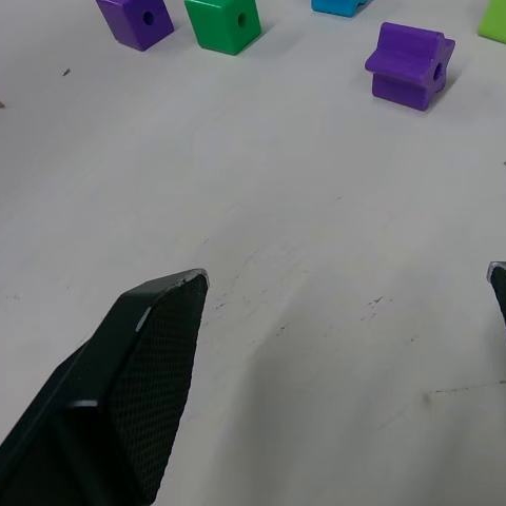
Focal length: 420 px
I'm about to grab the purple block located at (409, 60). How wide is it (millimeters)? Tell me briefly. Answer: About 34 mm across.
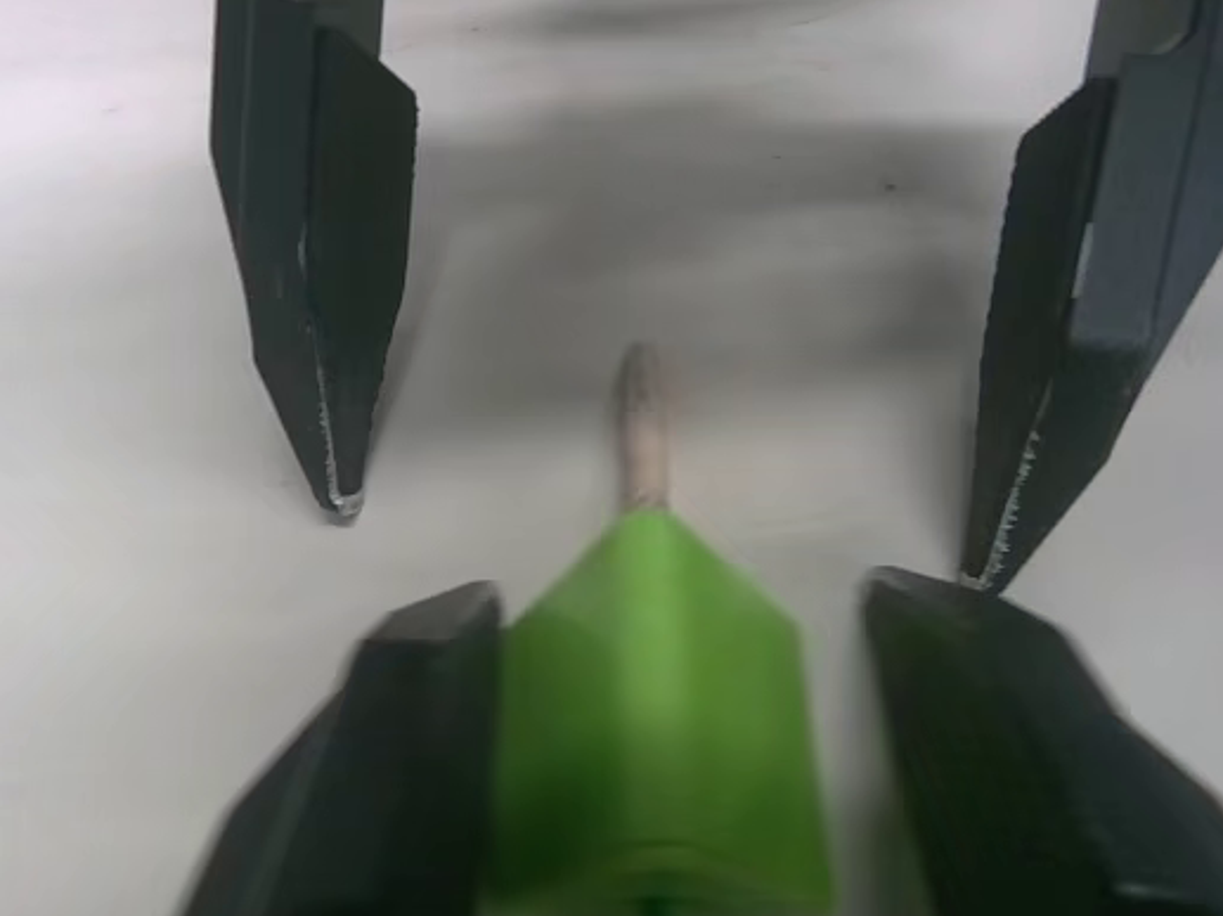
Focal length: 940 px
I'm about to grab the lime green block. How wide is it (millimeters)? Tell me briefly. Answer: About 28 mm across.
